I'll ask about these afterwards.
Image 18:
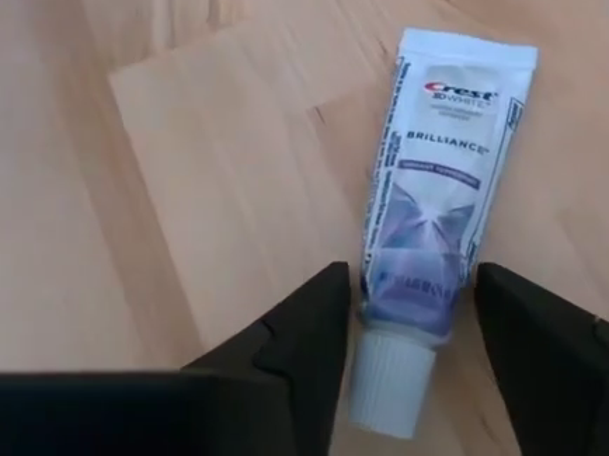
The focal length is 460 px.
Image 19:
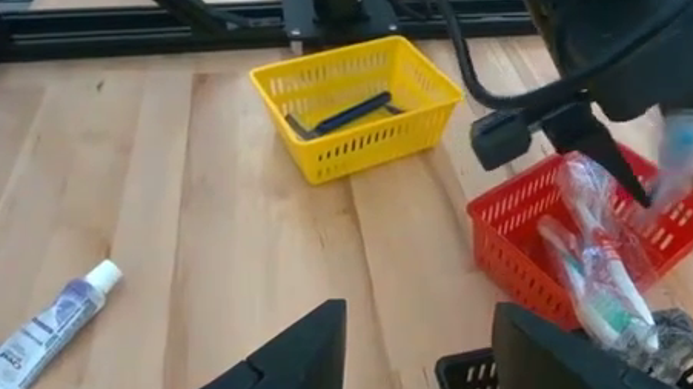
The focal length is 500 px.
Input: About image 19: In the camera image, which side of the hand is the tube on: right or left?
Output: left
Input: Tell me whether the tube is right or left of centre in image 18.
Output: right
